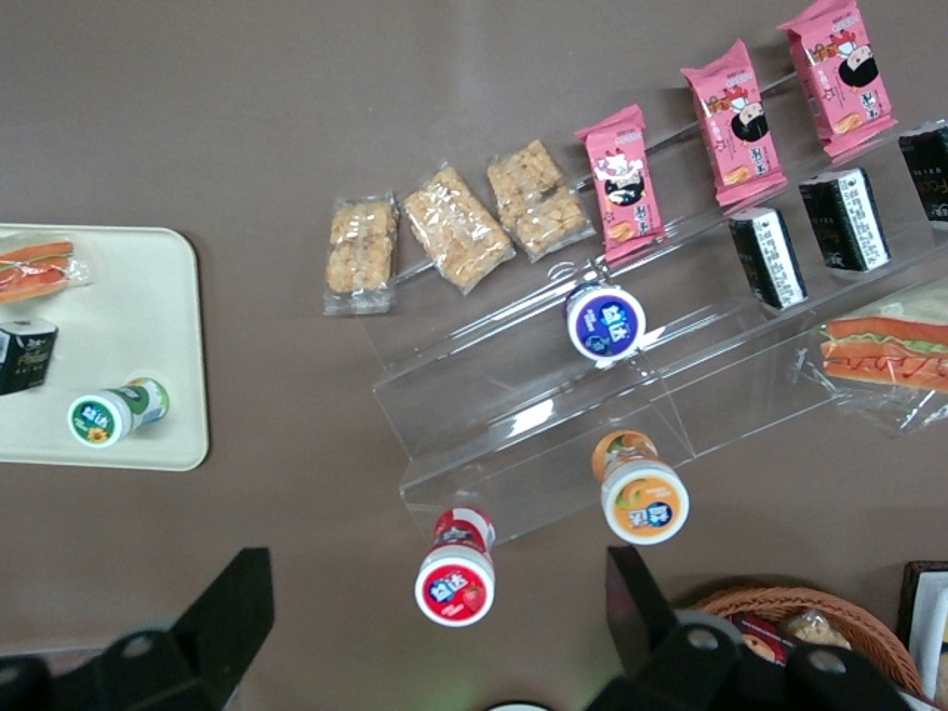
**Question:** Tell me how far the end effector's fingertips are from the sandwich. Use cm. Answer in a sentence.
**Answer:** The fingertips are 35.9 centimeters from the sandwich.

